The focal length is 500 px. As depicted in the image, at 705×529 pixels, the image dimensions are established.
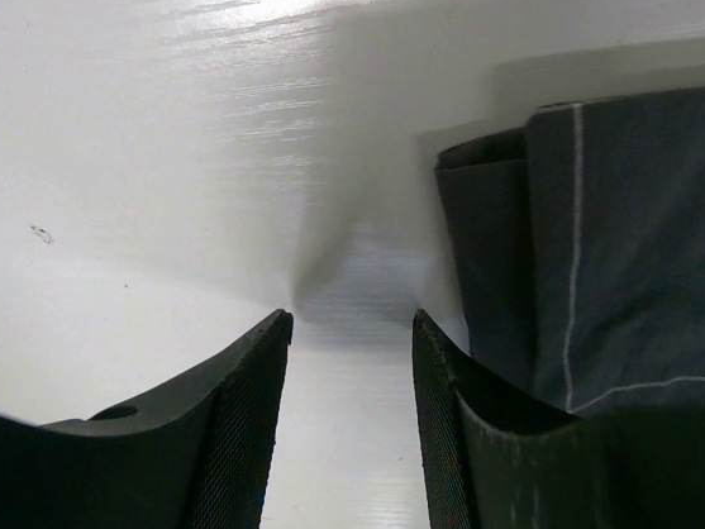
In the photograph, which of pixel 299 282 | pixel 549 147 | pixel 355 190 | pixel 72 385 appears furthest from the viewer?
pixel 72 385

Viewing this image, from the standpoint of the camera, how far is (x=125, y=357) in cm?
18.7

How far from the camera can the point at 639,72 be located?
0.097m

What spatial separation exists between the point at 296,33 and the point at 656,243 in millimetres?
95

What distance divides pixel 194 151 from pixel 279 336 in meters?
0.052

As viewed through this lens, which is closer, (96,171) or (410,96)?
(410,96)

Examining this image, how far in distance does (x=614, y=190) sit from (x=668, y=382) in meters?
0.066

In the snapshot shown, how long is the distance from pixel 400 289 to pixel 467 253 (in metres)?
0.024

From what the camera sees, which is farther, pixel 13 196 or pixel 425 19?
pixel 13 196

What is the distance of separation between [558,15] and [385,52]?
35 millimetres

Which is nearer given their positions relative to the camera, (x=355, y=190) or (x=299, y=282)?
(x=355, y=190)

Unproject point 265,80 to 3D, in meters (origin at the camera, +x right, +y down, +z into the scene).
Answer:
(-0.020, -0.042, 0.114)

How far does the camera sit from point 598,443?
0.109 feet

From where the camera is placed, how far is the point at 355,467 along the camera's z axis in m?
0.204

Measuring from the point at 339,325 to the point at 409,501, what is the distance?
0.104m

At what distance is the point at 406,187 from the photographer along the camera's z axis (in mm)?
123

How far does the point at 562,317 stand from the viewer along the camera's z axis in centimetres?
13.2

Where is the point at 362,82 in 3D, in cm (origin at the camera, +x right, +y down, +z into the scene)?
(0.2, -4.0, 11.0)

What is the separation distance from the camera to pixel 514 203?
4.58 inches

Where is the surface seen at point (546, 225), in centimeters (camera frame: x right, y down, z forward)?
(4.6, -0.9, 11.6)

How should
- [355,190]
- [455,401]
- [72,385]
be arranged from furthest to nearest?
[72,385] > [355,190] > [455,401]

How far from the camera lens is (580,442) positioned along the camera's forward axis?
36mm

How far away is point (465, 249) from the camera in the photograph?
0.417 ft
